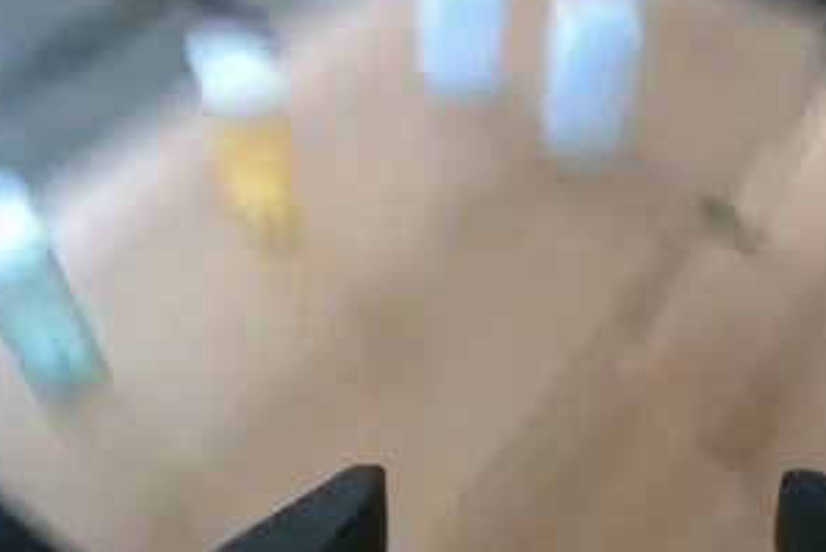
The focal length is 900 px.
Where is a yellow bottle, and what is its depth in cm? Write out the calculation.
Position in the image: (231, 62)
Endpoints: (213, 143), (289, 126)
Apparent size = √((289 - 213)² + (143 - 126)²) = 78 px
Physical size ≈ 2.5 cm
Distance = focal length × physical size / apparent size = 900 × 2.5 / 78 = 28.8 cm
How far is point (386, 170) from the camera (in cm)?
35.0
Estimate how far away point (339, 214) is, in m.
0.33
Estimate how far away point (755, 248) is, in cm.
54.7
